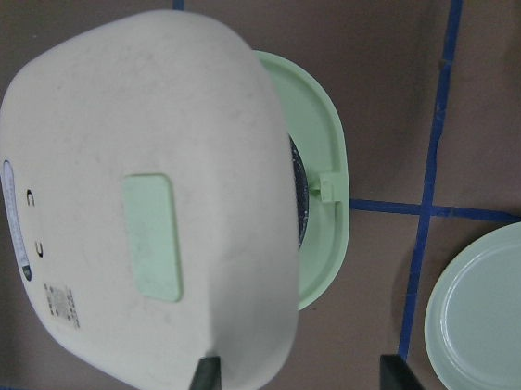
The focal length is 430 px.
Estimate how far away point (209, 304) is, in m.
0.144
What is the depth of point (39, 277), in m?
0.224
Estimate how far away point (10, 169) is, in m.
0.219
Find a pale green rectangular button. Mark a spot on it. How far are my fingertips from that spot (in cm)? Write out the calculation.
Where the fingertips would meet: at (300, 380), depth: about 16.0 cm
Pale green rectangular button: at (147, 195), depth: about 15.1 cm
Forward = object depth - fingertip depth = 15.1 - 16.0 = -0.9 cm
Right of the fingertips: about -5.4 cm
Down from the fingertips: about -6.9 cm
Total distance = sqrt(forward^2 + right^2 + down^2) = sqrt((-0.9)^2 + (-5.4)^2 + (-6.9)^2) = 8.8 cm
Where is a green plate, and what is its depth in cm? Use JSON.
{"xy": [493, 321], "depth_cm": 41.4}
